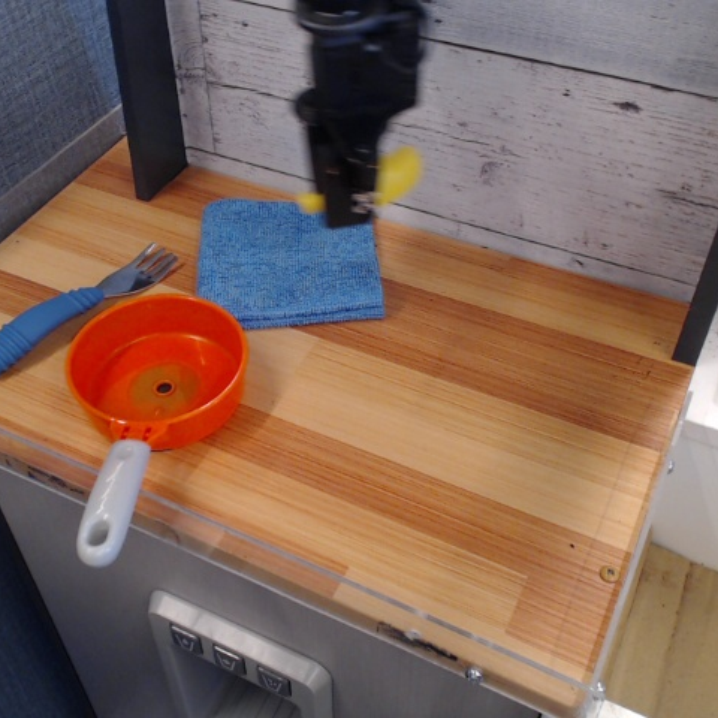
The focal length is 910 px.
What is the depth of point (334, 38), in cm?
39.1
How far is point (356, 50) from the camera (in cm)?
39.7
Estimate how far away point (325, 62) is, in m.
0.398
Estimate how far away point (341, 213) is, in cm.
45.7
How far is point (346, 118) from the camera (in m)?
0.414
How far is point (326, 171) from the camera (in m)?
0.425
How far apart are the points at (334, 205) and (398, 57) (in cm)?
7.6
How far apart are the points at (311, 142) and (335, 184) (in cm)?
4.3
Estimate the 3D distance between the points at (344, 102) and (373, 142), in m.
0.028
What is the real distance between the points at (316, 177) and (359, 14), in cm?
11.0
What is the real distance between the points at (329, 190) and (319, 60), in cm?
6.1
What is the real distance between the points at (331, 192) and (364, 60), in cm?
6.3
